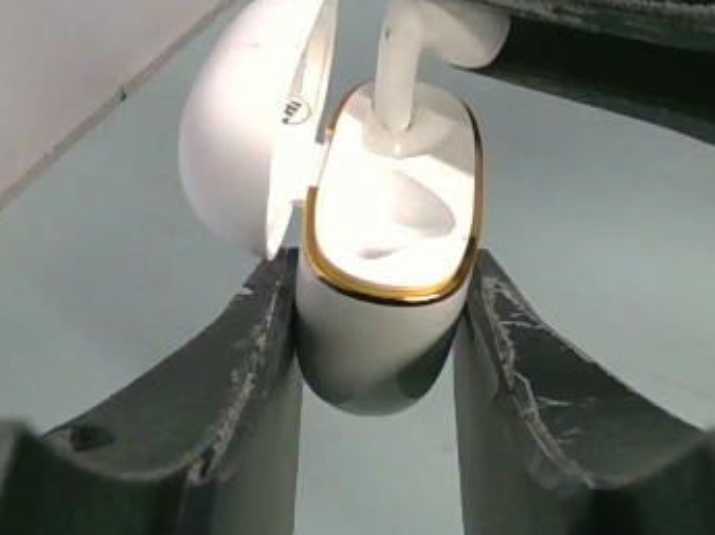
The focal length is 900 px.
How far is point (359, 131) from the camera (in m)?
0.128
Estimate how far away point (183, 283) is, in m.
0.531
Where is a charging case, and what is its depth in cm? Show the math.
Pixel: (382, 187)
Edges: (237, 17), (449, 339)
Span in the image = sqrt((449 - 237)^2 + (339 - 17)^2) = 386 px
Actual span ≈ 4.9 cm
Depth = focal length * actual span / span in the image = 900 * 4.9 / 386 = 11.4 cm
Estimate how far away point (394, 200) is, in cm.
11.9
